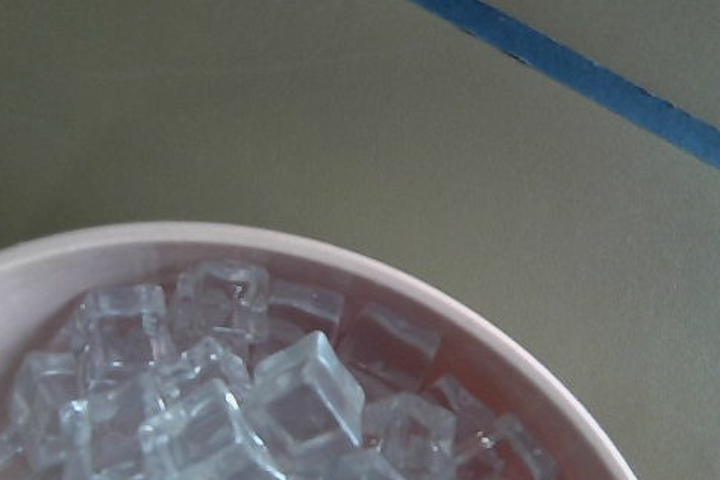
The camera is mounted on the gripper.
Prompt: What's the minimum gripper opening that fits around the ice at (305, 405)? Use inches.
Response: 1.0in

